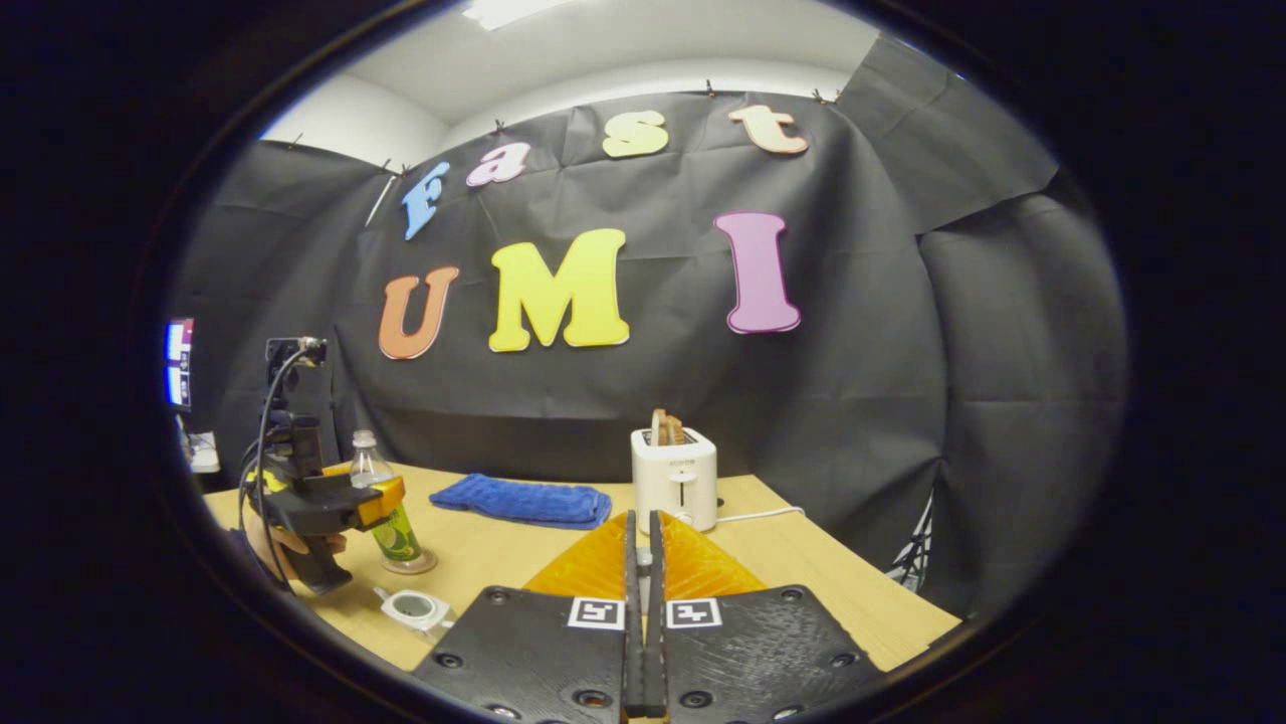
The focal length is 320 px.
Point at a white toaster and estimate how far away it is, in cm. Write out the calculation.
Position in the image: (676, 471)
Edges: (633, 482), (717, 478)
Size in the image = √((717 − 633)² + (482 − 478)²) = 84 px
True size ≈ 11.6 cm
Depth = focal length × true size ÷ size in the image = 320 × 11.6 ÷ 84 = 44.2 cm
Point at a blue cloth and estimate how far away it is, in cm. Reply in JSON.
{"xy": [560, 506], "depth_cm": 49.3}
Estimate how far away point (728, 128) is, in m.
0.67
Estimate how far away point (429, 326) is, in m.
0.71
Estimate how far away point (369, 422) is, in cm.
70.5
